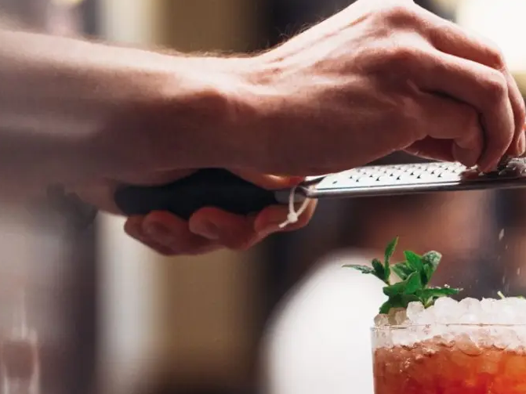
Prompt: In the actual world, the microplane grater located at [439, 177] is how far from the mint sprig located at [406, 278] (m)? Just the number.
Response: 0.05

